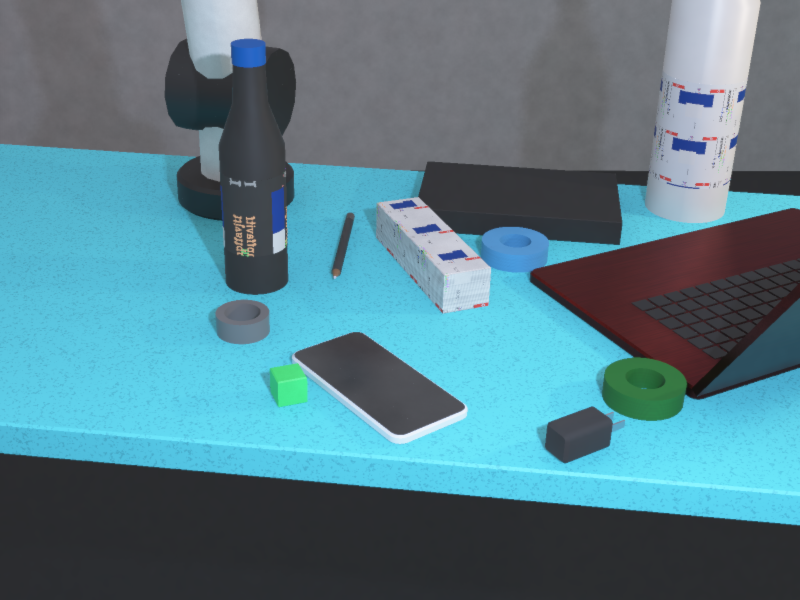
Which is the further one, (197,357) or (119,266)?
(119,266)

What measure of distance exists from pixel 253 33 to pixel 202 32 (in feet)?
0.171

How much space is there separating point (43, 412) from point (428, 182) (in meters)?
0.528

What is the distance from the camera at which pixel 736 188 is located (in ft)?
12.621

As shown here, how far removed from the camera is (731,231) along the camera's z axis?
3.948 feet

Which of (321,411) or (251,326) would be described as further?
(251,326)

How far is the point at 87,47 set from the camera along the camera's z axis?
3657 mm

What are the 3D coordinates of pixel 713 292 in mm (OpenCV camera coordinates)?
(295, -7, 1079)

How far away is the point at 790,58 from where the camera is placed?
12.500ft

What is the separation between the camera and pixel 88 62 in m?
3.680

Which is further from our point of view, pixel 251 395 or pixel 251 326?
pixel 251 326

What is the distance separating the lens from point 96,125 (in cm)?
378.0

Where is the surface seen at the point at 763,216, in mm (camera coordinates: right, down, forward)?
(393, -90, 1240)

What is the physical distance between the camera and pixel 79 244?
116.5 cm

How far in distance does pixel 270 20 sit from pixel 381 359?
2.873m

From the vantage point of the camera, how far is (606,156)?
12.915 ft

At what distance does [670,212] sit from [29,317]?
0.675 m

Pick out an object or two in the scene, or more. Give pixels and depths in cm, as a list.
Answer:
- charger (580,434): 84.6 cm
- block (288,385): 90.4 cm
